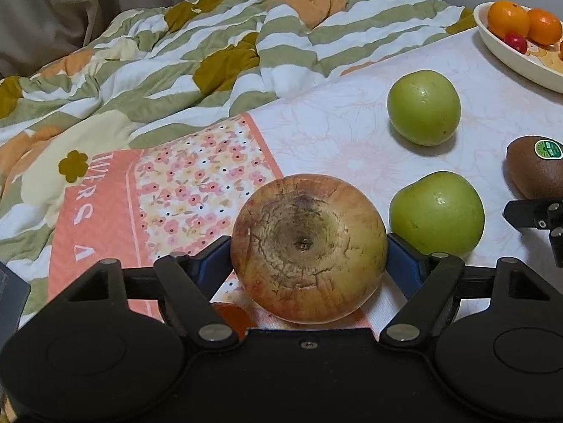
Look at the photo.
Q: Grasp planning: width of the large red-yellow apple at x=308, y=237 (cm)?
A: 6.6 cm
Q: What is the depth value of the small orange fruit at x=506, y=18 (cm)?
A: 29.8 cm
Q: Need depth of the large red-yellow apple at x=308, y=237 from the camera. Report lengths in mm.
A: 124 mm
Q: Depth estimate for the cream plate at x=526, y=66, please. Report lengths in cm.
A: 25.5 cm
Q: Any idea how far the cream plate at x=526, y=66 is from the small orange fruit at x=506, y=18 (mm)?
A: 91 mm
